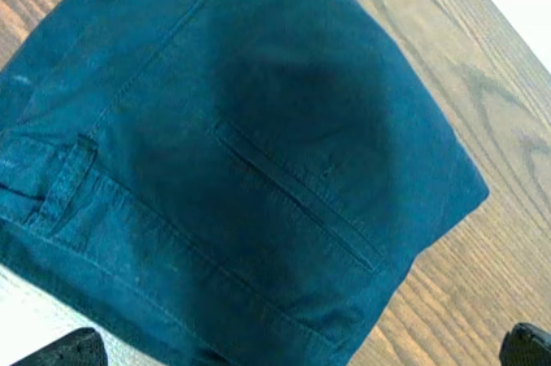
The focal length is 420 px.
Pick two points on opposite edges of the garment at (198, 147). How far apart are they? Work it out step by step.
Real size: about 27.0 cm
Edges: (40, 23), (389, 298)
Apparent size = sqrt((389 - 40)^2 + (298 - 23)^2) = 444 px
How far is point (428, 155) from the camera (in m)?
0.297
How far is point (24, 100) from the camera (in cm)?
22.1
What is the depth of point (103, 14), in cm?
22.5
